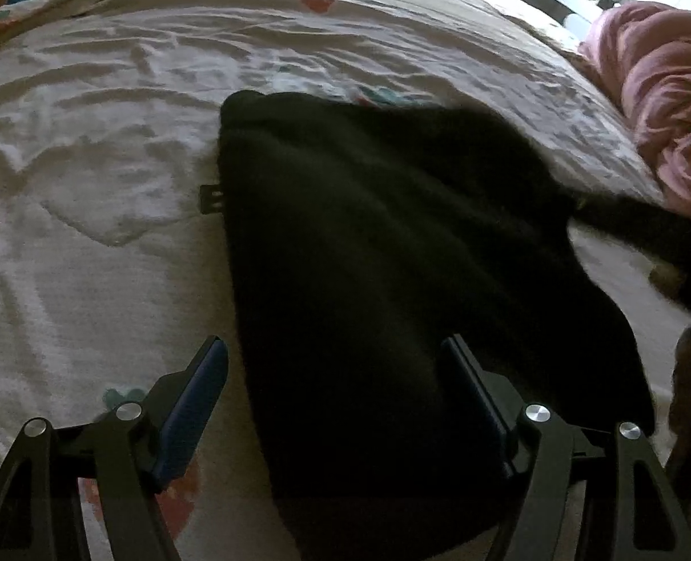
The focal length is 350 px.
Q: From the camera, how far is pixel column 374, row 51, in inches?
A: Roughly 12.6 inches from the viewpoint.
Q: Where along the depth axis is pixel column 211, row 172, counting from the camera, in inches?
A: About 7.8 inches from the camera.
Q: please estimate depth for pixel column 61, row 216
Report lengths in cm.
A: It's 15.6 centimeters away.
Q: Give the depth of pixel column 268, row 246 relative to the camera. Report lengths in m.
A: Around 0.146 meters.
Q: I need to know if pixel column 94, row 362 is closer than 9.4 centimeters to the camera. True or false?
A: False.
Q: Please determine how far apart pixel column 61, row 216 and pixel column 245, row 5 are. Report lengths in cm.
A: I'd say 33.6 centimeters.
